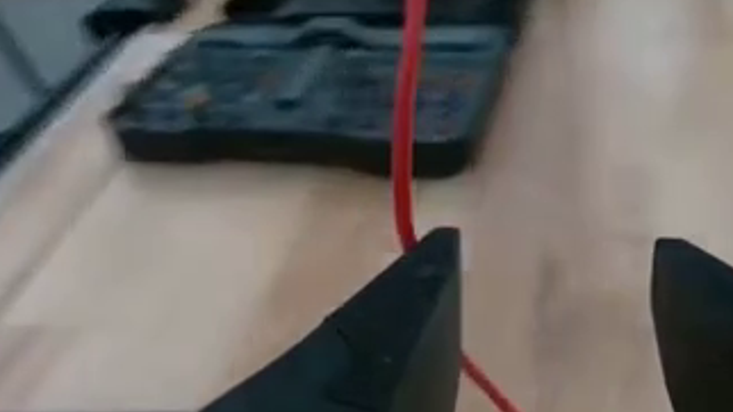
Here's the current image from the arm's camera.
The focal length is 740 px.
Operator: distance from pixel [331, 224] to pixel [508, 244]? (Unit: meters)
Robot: around 0.065 meters
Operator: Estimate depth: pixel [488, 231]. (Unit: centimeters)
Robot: around 24.7 centimeters
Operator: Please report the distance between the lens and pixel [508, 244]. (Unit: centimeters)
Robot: around 24.1 centimeters
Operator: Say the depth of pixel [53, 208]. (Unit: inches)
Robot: around 12.3 inches
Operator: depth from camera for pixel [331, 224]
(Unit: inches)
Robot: around 10.6 inches
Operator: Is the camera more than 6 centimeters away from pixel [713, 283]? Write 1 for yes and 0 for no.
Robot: 1
